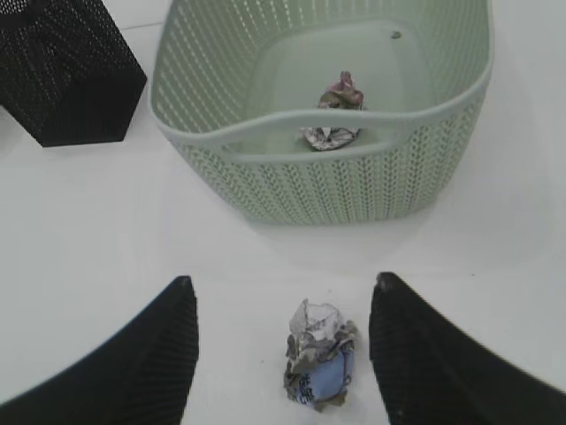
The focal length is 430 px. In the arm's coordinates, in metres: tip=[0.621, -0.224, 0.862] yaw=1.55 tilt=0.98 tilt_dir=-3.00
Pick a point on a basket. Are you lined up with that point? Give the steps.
Basket: pixel (246, 66)
Going straight down, the gripper lands at: (317, 342)
Error right in the picture ≈ -0.045 m
Error up in the picture ≈ 0.205 m
Picture right, in the arm's axes = (cos(yaw), sin(yaw)) = (cos(1.55), sin(1.55)) = (0.021, 1.000)
Picture up, in the arm's axes = (-sin(yaw), cos(yaw)) = (-1.000, 0.021)
Move = error right × picture right + error up × picture up = -0.045 × (0.021, 1.000) + 0.205 × (-1.000, 0.021) = (-0.206, -0.041) m
Goal = tip + move = (0.621, -0.224) + (-0.206, -0.041) = (0.415, -0.265) m
Length of the move = √((-0.206)² + (-0.041)²) = 0.210 m
Lined up (within 0.02 m)? 0.210 ≥ 0.02, so no
